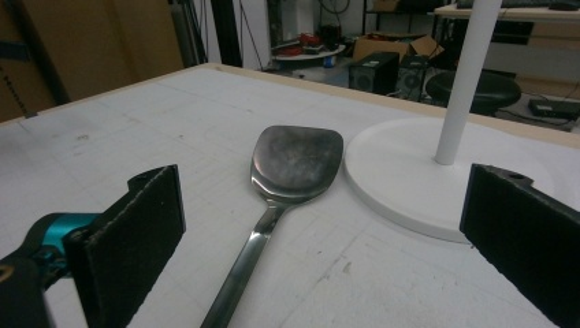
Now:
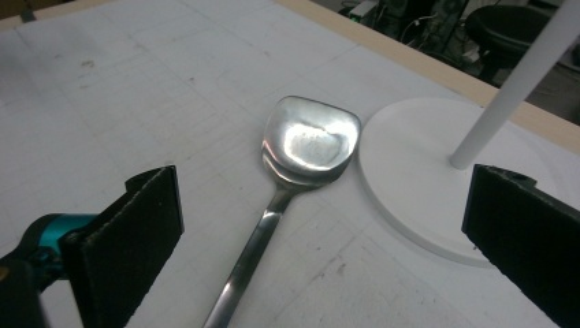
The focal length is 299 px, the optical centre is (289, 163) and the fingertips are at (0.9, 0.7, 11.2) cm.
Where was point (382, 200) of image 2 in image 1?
[376, 197]
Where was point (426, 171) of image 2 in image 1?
[414, 171]
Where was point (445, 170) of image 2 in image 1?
[432, 168]
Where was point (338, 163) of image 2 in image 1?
[326, 174]
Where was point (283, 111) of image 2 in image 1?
[267, 139]
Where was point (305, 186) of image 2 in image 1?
[297, 199]
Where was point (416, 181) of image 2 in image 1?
[407, 179]
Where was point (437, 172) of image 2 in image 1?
[425, 171]
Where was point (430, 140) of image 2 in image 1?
[411, 147]
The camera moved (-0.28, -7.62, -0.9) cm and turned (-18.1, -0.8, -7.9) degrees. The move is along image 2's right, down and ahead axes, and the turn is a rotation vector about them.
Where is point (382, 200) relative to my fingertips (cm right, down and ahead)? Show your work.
Match in image 1: (376, 197)
Lens distortion: small
Without the rotation = (376, 197) rotated by (18.1, 0.8, 7.9) degrees = (382, 114)
Disparity in y = 114 - 200 = -86 px
Pixels from centre = 114 - 163 = -49 px
Depth = (focal length * move down - pixels from centre * move ahead) / disparity = (299 * (-7.62) - (-49) * (-0.9)) / (-86) = (-2278.38 - 44.1) / (-86) = -2322.48 / (-86) = 27.0 cm
Right of the camera = (x - centre x) * depth / focal length = (382 - 289) * 27.0 / 299 = 8.4 cm
Down from the camera = (y - centre y) * depth / focal length = (200 - 163) * 27.0 / 299 = 3.3 cm
Offset = (right, down, depth) - fingertips = (8.4, 3.3, 27.0) - (0.9, 0.7, 11.2) = (7.5, 2.6, 15.8) cm
Between the fingers? no
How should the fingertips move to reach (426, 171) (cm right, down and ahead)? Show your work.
Match in image 1: (414, 171)
Lens distortion: small
Without the rotation = (414, 171) rotated by (18.1, 0.8, 7.9) degrees = (428, 93)
Disparity in y = 93 - 171 = -78 px
Pixels from centre = 93 - 163 = -70 px
Depth = (focal length * move down - pixels from centre * move ahead) / disparity = (299 * (-7.62) - (-70) * (-0.9)) / (-78) = (-2278.38 - 63) / (-78) = -2341.38 / (-78) = 30.0 cm
Right of the camera = (x - centre x) * depth / focal length = (426 - 289) * 30.0 / 299 = 13.7 cm
Down from the camera = (y - centre y) * depth / focal length = (171 - 163) * 30.0 / 299 = 0.8 cm
Offset = (right, down, depth) - fingertips = (13.7, 0.8, 30.0) - (0.9, 0.7, 11.2) = (12.8, 0.1, 18.8) cm
Between the fingers? no
